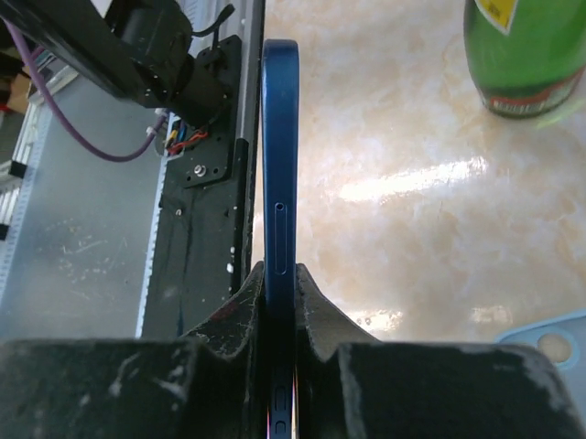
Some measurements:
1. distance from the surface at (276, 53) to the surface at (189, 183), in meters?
0.354
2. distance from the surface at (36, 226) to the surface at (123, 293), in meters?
0.280
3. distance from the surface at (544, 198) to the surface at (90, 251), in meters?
0.505
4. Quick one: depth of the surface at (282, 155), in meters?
0.077
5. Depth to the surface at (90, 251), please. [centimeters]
47.8
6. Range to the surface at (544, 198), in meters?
0.235
